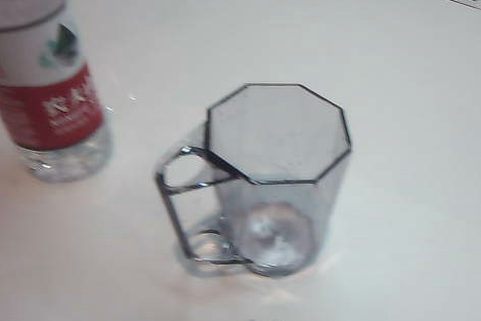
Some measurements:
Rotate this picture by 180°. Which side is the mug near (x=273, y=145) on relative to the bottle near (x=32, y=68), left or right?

left

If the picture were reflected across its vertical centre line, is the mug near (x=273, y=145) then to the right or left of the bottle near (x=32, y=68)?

left

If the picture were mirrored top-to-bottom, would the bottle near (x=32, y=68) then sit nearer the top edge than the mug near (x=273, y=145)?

no

